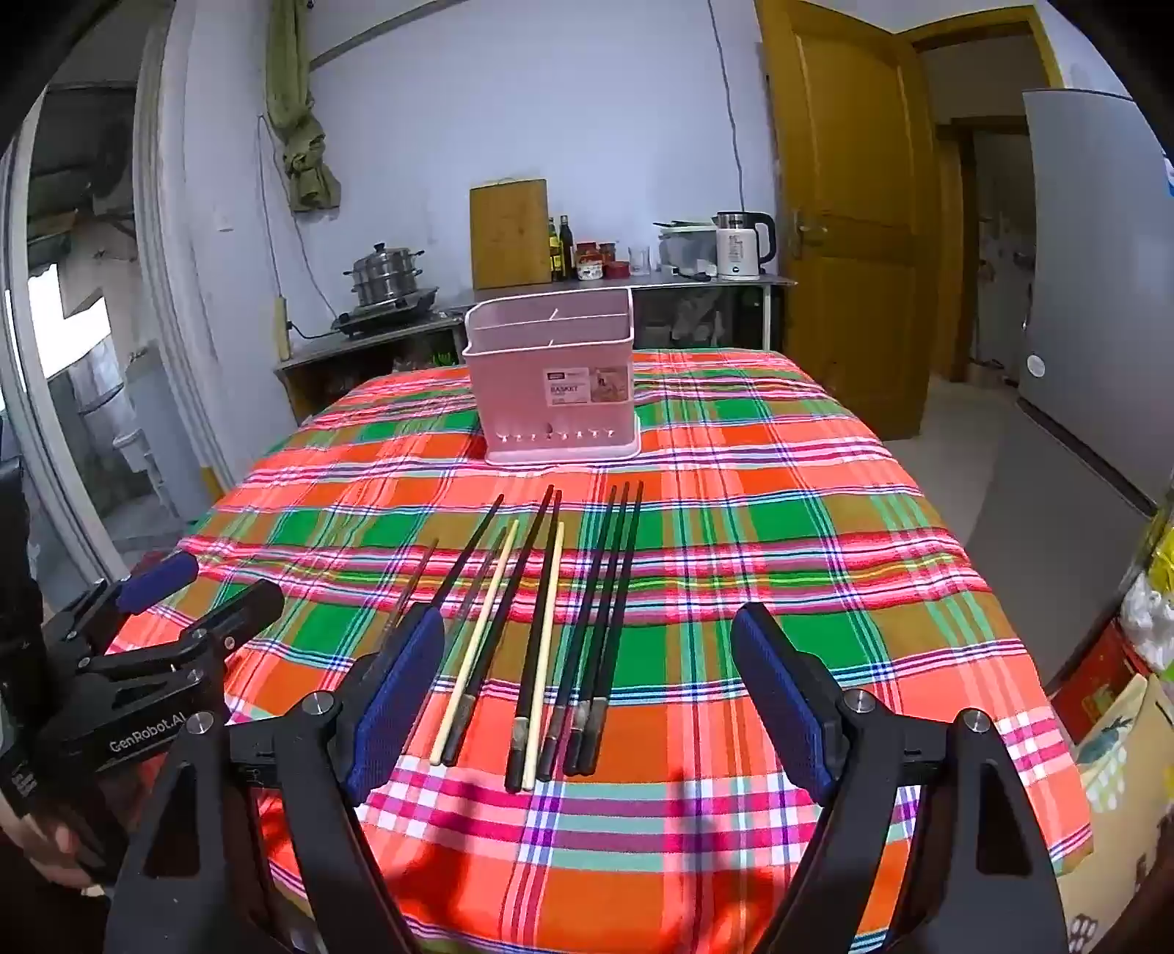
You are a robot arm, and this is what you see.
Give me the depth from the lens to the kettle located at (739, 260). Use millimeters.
1269 millimeters
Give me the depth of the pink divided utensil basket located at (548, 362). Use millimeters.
362 millimeters
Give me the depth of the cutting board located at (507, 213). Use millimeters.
1511 millimeters
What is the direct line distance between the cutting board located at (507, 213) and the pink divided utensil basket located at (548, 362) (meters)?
1.538 meters
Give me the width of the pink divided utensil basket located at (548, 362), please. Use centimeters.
13.9 centimeters
